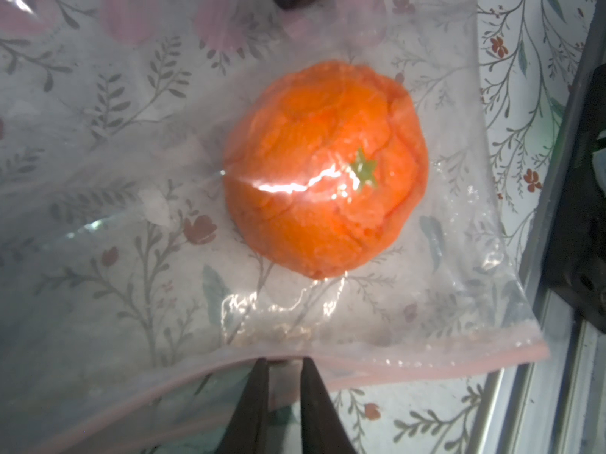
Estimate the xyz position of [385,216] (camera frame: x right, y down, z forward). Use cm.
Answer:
(2.6, -0.3, 8.4)

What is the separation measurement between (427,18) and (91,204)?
21.4 cm

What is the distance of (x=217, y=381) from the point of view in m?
0.092

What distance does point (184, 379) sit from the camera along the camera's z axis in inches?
3.49

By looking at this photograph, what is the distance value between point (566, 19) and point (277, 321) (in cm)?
32.4

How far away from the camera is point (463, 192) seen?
152 millimetres

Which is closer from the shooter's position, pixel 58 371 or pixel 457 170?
pixel 58 371

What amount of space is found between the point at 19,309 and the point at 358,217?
113 mm

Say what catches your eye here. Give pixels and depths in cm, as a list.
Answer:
- orange (324,168): 7.8 cm
- bag (76,196): 8.7 cm

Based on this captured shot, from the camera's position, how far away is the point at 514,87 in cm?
18.7

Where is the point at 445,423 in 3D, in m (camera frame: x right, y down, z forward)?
(0.064, 0.083, 0.121)

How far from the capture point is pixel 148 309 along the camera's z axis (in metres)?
0.089

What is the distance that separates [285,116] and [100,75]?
0.271ft

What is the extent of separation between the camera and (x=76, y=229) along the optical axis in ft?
0.280

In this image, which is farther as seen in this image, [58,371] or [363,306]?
[363,306]

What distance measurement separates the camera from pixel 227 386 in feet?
0.306

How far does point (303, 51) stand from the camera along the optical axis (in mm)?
134

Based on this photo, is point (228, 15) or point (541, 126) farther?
point (541, 126)
